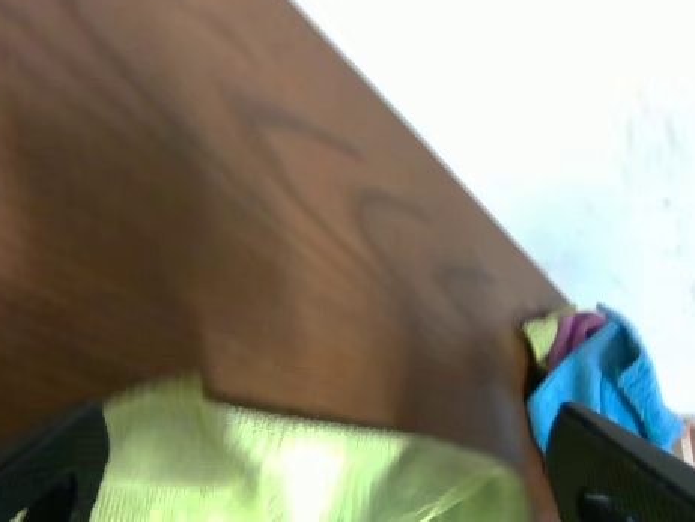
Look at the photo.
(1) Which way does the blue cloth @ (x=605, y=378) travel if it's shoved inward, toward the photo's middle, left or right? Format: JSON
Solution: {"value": "left"}
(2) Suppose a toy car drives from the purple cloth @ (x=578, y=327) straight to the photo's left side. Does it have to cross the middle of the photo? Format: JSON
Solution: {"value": "yes"}
